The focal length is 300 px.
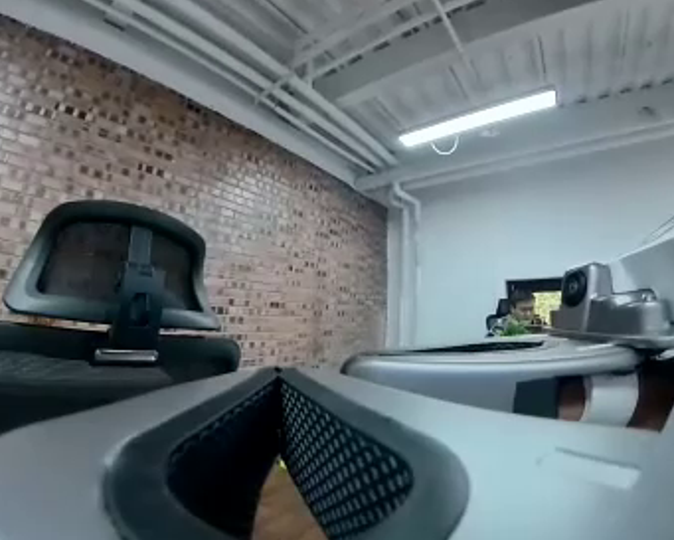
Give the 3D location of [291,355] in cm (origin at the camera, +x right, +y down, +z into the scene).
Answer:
(-36.5, 71.6, 245.5)

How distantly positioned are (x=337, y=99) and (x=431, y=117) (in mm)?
1217

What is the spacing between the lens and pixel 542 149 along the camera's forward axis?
99.78 inches

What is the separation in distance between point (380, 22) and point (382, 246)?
2.638 metres

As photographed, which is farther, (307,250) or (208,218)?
(307,250)

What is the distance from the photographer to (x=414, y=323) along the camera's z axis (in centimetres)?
348.0

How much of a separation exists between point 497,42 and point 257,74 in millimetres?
1640

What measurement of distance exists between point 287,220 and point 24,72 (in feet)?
6.857

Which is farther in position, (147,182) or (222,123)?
(222,123)

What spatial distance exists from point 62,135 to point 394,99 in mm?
2741

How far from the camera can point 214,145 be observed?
6.047 ft

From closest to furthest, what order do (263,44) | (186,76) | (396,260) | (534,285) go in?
(186,76)
(263,44)
(534,285)
(396,260)

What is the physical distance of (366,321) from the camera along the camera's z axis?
3.504 meters

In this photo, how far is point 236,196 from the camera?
6.591 ft

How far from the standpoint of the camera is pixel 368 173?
3.427m

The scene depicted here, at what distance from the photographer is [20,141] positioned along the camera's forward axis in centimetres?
85.6

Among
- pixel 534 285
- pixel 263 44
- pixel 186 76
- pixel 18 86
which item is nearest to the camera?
pixel 18 86

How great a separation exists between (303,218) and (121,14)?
2050 mm

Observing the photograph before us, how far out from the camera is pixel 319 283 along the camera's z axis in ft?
9.140

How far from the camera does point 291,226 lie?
2495 millimetres

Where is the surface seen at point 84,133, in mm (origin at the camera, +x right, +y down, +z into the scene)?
(-1327, -707, 1122)

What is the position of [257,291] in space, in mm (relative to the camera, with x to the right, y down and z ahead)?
(-582, 170, 2167)

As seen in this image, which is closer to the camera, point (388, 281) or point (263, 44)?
point (263, 44)
